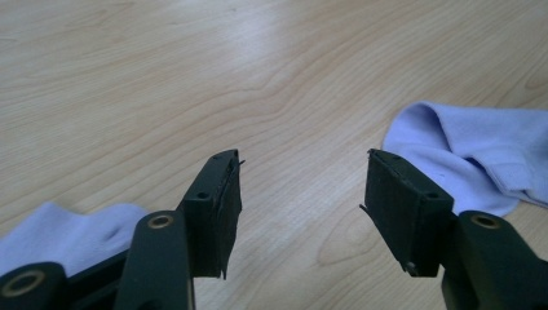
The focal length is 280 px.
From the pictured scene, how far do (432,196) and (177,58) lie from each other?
0.210m

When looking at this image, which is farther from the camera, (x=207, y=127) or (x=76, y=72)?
(x=76, y=72)

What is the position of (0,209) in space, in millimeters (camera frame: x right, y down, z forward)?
(-153, 31, 156)

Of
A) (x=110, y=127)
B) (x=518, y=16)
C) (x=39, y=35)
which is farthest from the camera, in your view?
(x=518, y=16)

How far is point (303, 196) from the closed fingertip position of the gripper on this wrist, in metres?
0.054

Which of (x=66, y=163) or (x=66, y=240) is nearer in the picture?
(x=66, y=240)

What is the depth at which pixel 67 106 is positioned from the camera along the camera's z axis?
0.195m

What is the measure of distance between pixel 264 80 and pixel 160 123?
80 mm

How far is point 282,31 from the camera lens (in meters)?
0.243

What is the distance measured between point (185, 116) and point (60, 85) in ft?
0.330

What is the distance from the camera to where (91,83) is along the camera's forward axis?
0.678 feet

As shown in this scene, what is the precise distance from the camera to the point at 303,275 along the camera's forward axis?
0.466ft

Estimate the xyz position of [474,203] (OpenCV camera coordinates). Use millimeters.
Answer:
(116, 28, 161)

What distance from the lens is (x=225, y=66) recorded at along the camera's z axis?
219 mm

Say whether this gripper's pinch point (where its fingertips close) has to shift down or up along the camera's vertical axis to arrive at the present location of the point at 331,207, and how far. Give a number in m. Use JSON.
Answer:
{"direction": "down", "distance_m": 0.022}

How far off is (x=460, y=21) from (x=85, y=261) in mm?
337

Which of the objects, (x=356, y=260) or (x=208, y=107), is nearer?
(x=356, y=260)

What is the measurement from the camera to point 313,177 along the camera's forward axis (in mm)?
171

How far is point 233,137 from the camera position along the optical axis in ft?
0.604

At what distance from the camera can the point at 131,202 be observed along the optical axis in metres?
0.160

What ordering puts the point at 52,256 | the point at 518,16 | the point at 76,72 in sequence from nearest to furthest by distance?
the point at 52,256 < the point at 76,72 < the point at 518,16

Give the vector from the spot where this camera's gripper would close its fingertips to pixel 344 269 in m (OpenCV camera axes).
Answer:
(0.027, 0.051, 0.030)

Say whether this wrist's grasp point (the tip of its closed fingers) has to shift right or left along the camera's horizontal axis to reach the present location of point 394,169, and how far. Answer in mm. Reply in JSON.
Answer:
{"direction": "right", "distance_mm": 27}

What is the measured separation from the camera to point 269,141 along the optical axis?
0.603 ft

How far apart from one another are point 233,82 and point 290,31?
0.076 meters

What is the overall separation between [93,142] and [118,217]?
0.066 meters

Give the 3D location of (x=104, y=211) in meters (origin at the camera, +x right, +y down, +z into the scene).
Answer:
(-0.091, 0.030, 0.149)
